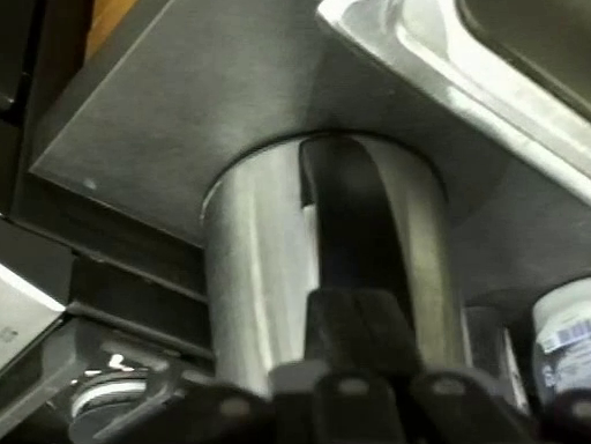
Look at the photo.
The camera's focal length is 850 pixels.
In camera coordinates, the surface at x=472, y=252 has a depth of 59.4 cm.
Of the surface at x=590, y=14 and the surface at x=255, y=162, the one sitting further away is the surface at x=590, y=14.
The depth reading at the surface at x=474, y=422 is 12.1 cm.
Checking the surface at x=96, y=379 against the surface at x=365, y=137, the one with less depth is the surface at x=365, y=137.
